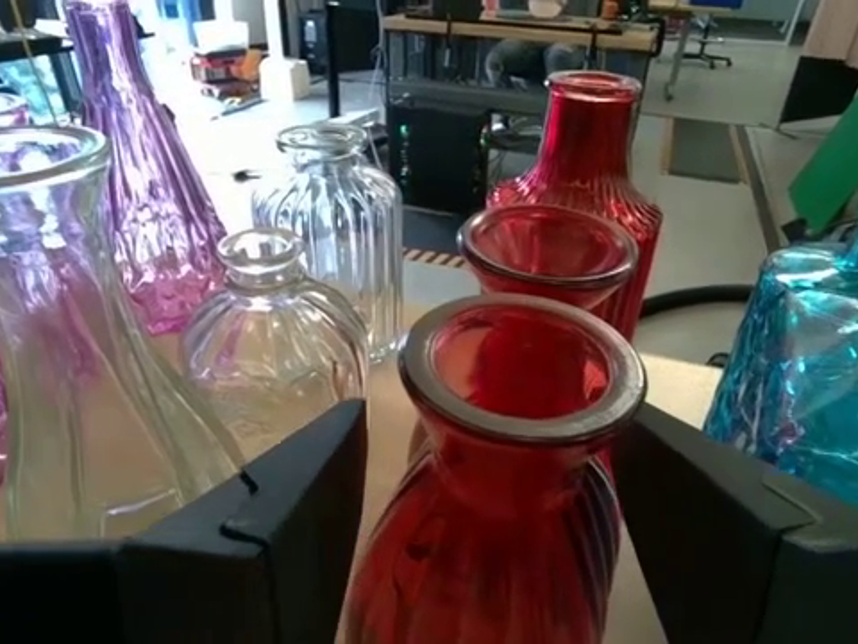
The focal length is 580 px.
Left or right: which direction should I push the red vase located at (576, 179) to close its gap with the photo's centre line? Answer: left
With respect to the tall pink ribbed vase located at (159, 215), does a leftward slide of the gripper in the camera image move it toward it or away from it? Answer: toward it
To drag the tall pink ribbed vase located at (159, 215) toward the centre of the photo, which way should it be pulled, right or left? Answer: right
